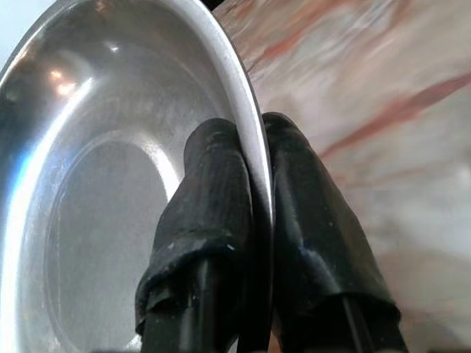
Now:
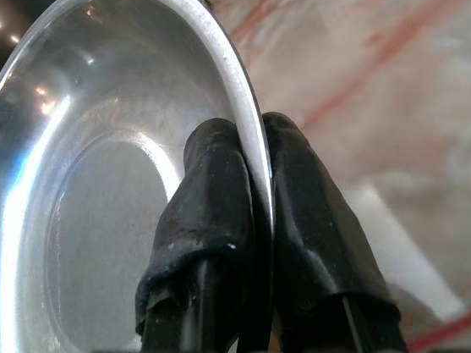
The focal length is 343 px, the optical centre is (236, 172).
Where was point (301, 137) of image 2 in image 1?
on the gripper
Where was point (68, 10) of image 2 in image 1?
moved
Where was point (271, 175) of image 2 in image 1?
moved
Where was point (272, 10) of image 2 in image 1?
out of view
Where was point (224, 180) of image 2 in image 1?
on the gripper
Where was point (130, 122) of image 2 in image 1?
moved
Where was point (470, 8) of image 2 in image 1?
out of view
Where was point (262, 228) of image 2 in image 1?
on the gripper
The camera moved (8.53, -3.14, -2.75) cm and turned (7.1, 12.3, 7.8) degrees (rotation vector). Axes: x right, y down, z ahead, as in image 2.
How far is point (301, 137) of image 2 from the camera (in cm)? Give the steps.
Same point in image 1: it moves with the camera, so can't triangulate
Depth ≈ 7.6 cm
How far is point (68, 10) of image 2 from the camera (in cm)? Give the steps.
Same point in image 1: it moved, so can't triangulate
Depth ≈ 13.6 cm
